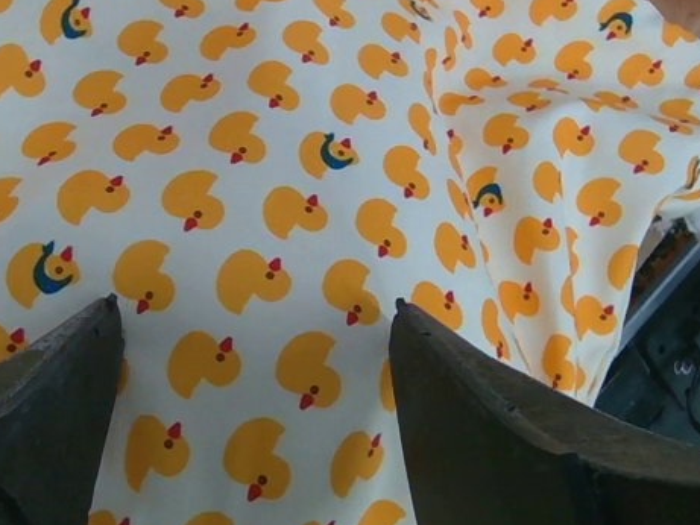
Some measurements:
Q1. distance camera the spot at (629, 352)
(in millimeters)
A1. 481 millimeters

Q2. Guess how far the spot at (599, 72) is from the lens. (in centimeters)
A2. 26.7 centimeters

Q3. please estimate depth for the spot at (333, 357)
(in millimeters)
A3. 152 millimeters

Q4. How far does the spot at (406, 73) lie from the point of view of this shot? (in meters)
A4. 0.202 meters

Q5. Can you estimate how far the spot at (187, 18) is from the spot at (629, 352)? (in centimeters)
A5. 40.3 centimeters

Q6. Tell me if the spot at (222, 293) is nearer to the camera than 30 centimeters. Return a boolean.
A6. true

